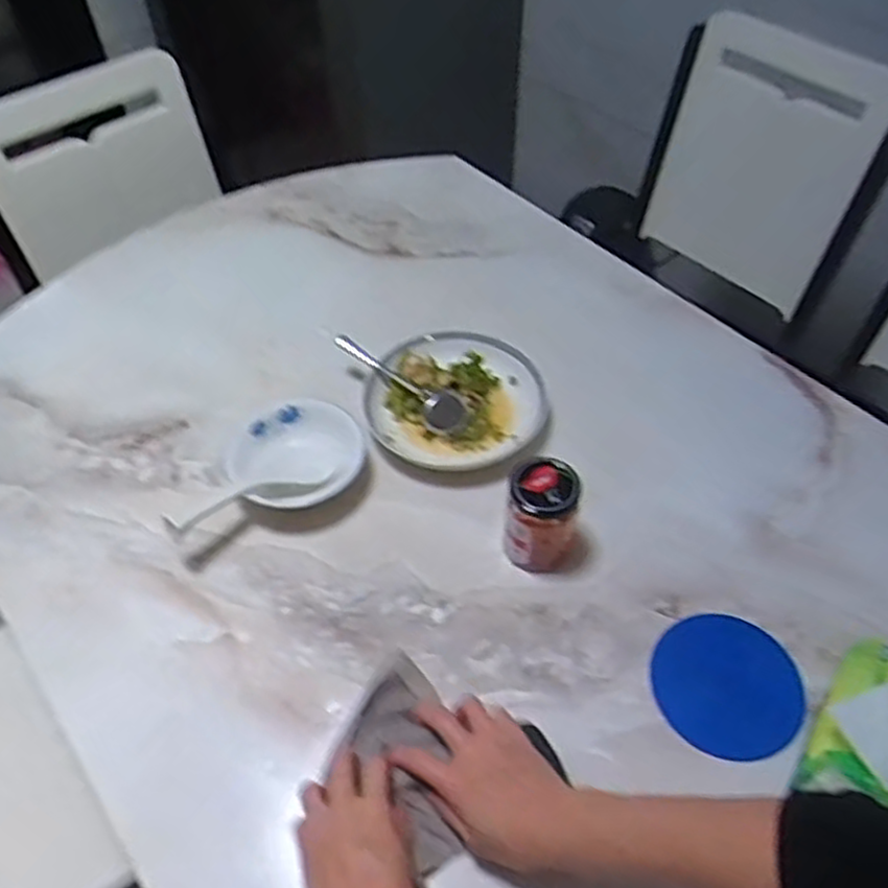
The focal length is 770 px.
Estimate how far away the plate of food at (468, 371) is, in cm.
86.1
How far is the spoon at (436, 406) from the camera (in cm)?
86.8
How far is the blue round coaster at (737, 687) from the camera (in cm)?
67.3
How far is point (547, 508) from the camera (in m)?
0.69
